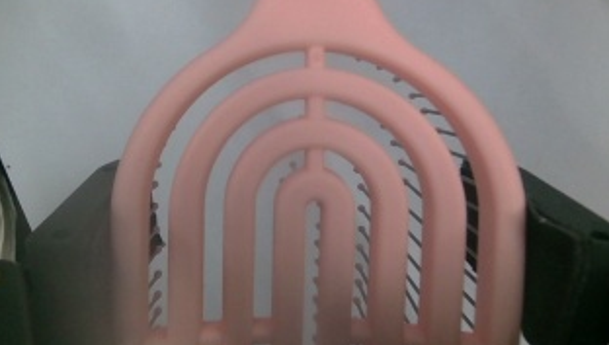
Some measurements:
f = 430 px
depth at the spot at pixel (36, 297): 6 centimeters.
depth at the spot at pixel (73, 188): 20 centimeters.
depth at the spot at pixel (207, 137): 7 centimeters.
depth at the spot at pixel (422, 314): 8 centimeters.
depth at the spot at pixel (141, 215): 7 centimeters.
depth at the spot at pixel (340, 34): 8 centimeters.
